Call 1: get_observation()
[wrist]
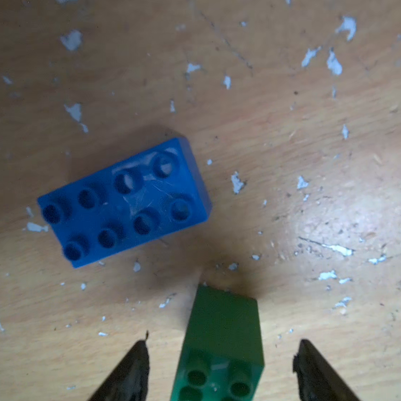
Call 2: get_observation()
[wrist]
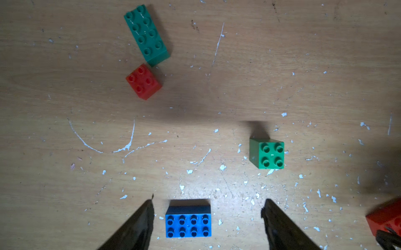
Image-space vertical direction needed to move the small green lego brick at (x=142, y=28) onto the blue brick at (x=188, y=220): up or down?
down
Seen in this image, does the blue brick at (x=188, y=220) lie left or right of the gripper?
left
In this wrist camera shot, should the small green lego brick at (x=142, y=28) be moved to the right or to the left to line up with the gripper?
right
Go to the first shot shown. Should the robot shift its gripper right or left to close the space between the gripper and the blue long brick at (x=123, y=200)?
left
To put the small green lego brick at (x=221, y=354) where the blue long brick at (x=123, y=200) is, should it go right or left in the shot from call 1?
left
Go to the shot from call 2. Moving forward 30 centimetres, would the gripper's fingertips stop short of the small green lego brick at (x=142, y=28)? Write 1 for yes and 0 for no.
0
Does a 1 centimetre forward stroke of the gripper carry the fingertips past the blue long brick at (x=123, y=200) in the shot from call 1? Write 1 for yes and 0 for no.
0
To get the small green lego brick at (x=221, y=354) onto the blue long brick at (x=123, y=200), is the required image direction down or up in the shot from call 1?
up
